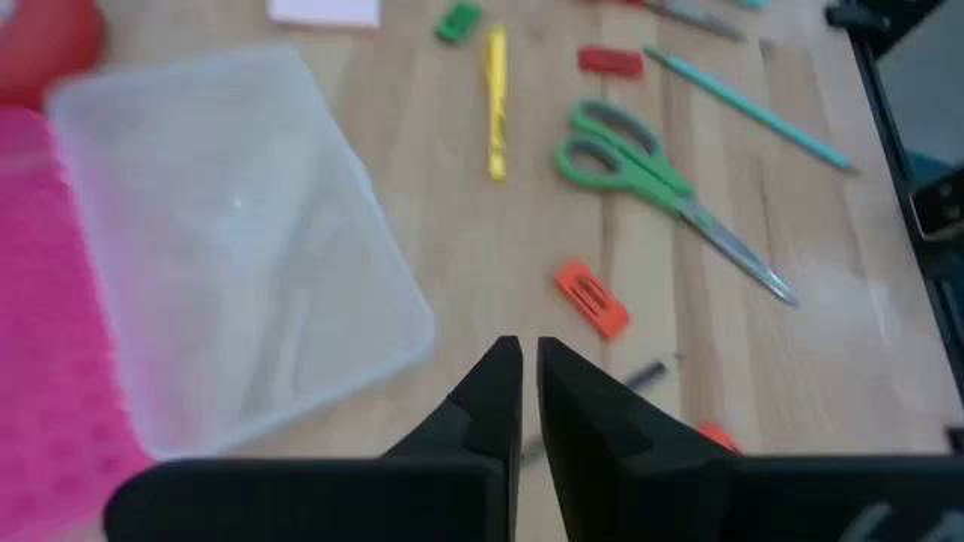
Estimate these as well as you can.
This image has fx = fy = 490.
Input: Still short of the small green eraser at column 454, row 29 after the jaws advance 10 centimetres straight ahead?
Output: yes
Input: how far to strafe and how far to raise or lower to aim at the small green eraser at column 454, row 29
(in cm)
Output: left by 3.5 centimetres and up by 10.4 centimetres
